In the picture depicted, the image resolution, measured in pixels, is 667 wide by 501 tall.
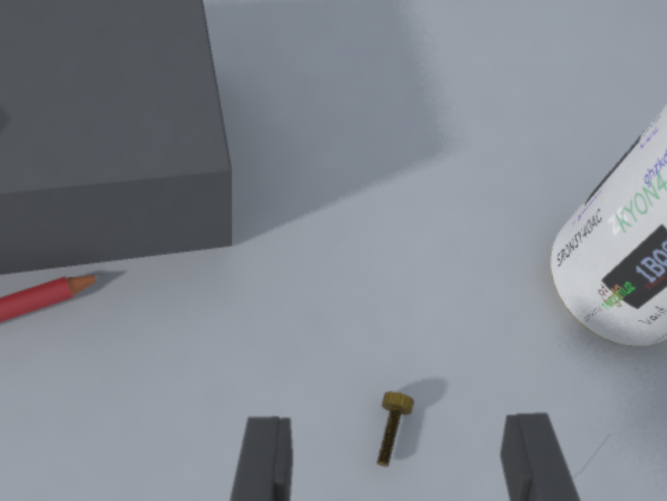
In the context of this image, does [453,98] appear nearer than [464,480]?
No

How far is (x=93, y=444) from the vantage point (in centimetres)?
21.6

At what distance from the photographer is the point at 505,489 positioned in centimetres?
22.4

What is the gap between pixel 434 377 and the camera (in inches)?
9.33

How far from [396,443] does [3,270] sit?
132mm

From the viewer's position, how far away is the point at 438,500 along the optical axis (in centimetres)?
22.0

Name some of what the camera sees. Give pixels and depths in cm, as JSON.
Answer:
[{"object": "pen", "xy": [6, 308], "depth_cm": 22.3}, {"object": "bolt", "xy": [395, 409], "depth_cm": 22.4}, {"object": "box", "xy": [72, 135], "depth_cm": 20.4}]

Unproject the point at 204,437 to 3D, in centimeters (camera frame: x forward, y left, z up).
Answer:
(22.0, 3.8, -5.5)

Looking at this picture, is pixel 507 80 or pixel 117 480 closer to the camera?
pixel 117 480

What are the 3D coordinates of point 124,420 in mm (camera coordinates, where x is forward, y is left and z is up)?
(220, 61, -50)

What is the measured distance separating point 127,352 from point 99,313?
1.6 centimetres

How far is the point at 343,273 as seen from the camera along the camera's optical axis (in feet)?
0.818

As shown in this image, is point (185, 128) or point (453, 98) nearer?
point (185, 128)

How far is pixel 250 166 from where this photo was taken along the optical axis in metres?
0.264

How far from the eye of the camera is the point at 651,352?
0.250 meters

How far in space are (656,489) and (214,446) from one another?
0.455 feet

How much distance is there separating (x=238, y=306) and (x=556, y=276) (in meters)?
0.108

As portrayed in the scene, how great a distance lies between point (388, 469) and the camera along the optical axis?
0.222 metres
